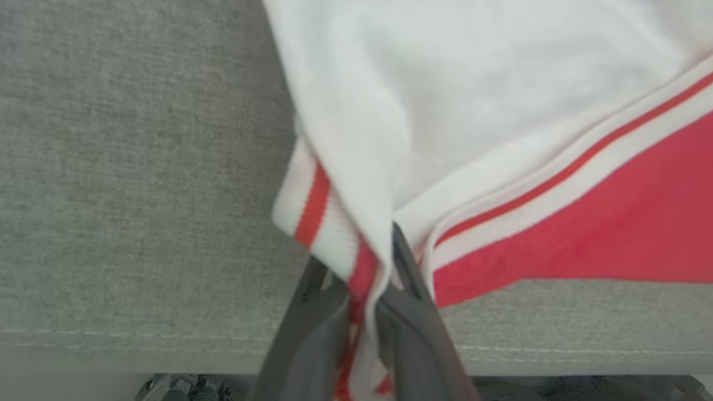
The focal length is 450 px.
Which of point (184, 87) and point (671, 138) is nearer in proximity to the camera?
point (184, 87)

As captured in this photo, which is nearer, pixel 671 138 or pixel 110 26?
pixel 110 26

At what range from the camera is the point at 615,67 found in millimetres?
132

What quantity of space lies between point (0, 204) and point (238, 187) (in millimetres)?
55

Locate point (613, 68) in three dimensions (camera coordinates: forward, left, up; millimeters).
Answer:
(132, -75, 39)

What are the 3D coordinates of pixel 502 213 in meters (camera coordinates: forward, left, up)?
(0.125, -0.040, -0.003)

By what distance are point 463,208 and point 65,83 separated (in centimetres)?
10.2

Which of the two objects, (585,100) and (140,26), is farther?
(585,100)

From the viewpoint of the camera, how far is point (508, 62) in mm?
120

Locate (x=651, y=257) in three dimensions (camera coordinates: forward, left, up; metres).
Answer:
(0.152, -0.099, -0.019)

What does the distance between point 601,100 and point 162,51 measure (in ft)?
0.402

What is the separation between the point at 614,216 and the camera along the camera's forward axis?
0.464 ft

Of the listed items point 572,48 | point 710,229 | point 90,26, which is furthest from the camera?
point 710,229

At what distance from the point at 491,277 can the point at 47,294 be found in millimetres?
117

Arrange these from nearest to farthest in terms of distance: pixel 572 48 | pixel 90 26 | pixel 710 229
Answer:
1. pixel 90 26
2. pixel 572 48
3. pixel 710 229

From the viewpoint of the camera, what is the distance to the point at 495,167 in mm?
124

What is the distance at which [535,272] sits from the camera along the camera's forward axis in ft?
0.448

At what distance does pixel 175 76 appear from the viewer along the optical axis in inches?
4.24

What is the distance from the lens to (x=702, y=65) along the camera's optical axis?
13.8 centimetres

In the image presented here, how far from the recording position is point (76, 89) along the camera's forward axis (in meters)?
0.102

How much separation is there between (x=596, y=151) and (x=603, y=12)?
3.9 cm

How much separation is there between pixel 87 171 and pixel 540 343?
151mm

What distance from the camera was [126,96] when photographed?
10.5cm
